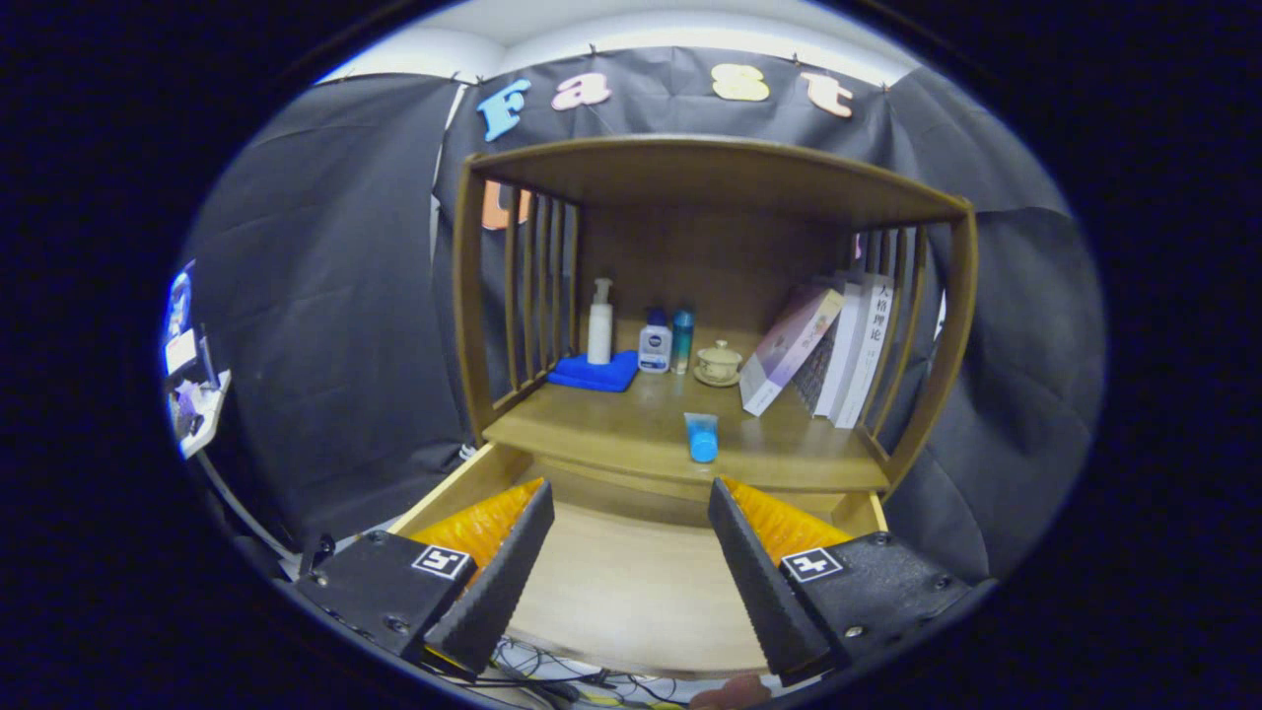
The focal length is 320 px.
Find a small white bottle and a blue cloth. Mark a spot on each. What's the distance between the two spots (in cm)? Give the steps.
Small white bottle: at (655, 336), depth ≈ 57.0 cm
Blue cloth: at (585, 376), depth ≈ 52.5 cm
Gap across the image ≈ 14.2 cm
Depth gap = 57.0 − 52.5 = 4.5 cm
Straight-line distance = √(gap across the image² + depth gap²) = √(14.2² + 4.5²) = 14.9 cm
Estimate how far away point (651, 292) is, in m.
0.59
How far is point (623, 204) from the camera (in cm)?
50.8
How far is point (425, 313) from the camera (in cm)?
94.3
